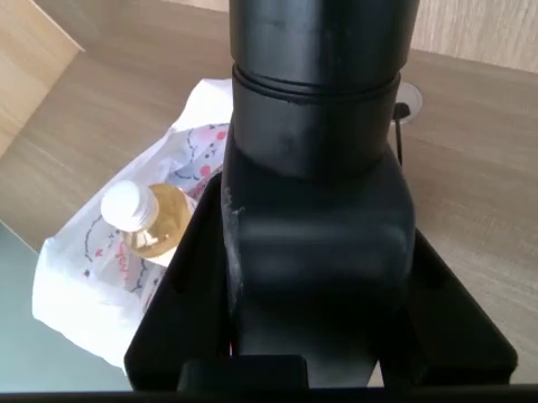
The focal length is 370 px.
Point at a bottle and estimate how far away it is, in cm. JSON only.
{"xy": [148, 212], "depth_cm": 28.4}
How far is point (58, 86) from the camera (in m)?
0.67
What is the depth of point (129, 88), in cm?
60.3
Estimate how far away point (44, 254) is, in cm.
38.0
